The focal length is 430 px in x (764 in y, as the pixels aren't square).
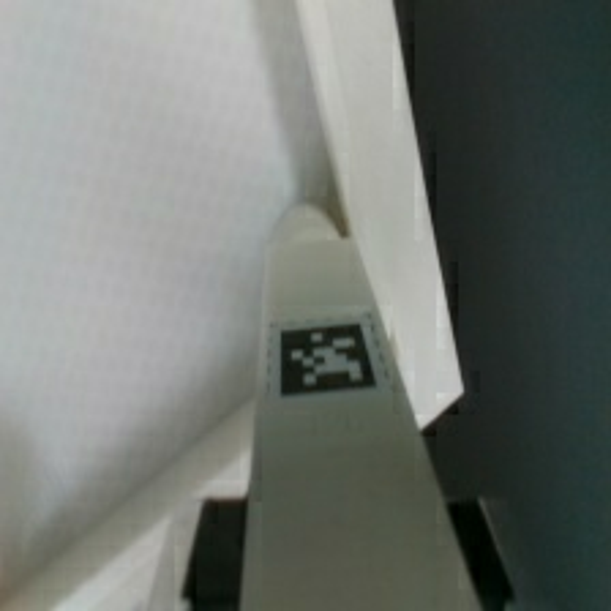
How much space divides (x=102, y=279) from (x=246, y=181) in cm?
6.1

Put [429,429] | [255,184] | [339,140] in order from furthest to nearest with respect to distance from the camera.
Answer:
[429,429] > [255,184] > [339,140]

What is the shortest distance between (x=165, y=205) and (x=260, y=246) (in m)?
0.038

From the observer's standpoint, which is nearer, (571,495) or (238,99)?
(238,99)

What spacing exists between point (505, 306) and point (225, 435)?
12.9 cm

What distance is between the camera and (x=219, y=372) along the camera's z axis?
0.183 m

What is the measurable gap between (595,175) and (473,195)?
57mm

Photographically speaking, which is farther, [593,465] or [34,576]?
[593,465]

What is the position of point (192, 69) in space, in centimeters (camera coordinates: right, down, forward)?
(-4.4, -4.8, 16.1)

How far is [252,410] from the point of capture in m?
0.180

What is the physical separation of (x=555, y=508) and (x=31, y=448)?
245mm

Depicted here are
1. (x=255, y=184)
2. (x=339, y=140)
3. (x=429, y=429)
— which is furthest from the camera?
(x=429, y=429)

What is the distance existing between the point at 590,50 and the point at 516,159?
39 millimetres

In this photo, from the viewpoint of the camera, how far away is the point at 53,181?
0.162 m

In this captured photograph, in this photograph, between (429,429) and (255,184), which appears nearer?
(255,184)

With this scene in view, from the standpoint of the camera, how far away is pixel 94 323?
173mm

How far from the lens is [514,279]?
0.641 ft

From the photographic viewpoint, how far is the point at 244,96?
0.539 feet

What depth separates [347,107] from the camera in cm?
14.6

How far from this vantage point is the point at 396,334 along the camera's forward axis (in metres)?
0.164

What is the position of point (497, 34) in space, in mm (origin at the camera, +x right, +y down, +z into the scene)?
(76, -61, 175)

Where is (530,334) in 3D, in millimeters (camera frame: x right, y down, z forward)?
(103, 9, 201)

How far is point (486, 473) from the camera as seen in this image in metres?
0.211
